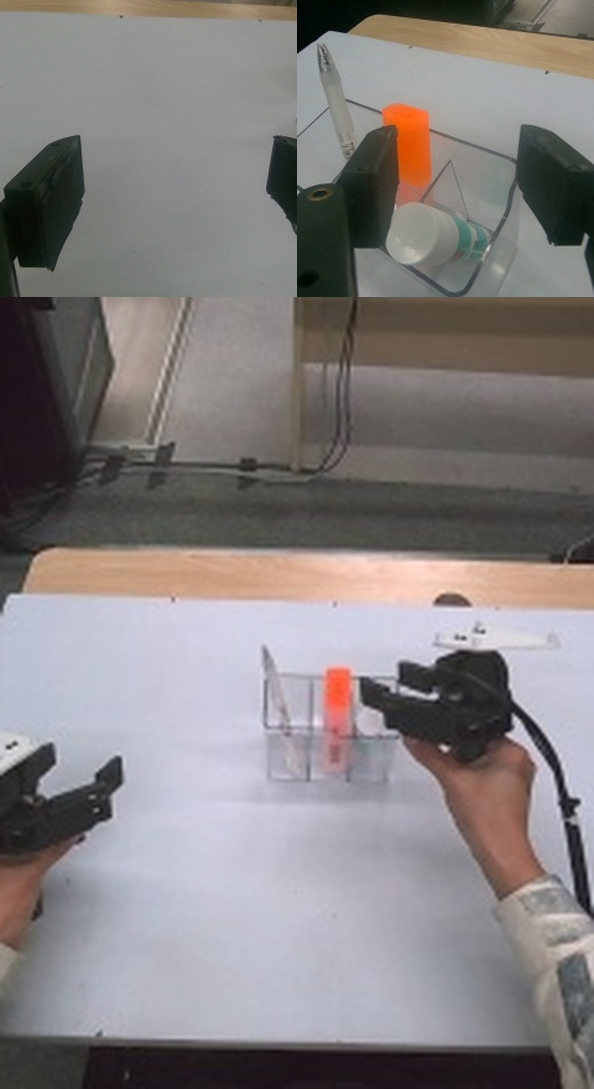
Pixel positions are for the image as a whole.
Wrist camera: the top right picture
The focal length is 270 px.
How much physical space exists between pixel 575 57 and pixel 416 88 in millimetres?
204

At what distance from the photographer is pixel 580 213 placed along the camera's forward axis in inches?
3.05

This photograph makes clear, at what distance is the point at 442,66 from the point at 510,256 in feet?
0.82

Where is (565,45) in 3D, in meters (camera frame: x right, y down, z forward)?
(0.159, -0.138, 0.360)

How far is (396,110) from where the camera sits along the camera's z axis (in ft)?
0.40

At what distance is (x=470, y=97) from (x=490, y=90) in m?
0.02

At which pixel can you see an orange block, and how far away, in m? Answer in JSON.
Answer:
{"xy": [408, 145], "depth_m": 0.128}

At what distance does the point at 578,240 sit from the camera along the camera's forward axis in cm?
8.1

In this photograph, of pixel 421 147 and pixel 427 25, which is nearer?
pixel 421 147

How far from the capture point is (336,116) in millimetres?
168

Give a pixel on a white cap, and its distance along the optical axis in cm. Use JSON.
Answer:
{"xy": [437, 235], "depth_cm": 11.0}

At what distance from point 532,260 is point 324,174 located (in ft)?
0.50

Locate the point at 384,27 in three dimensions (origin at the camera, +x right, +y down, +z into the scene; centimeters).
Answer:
(-11.4, -22.5, 49.8)

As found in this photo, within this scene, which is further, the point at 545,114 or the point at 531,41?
the point at 531,41

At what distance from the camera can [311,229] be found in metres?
0.06

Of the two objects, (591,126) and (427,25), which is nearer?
(591,126)

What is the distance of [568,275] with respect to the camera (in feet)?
0.58

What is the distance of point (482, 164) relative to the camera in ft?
0.44

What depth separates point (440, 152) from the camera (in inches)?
5.78

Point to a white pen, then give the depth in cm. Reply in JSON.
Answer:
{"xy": [335, 105], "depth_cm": 16.6}
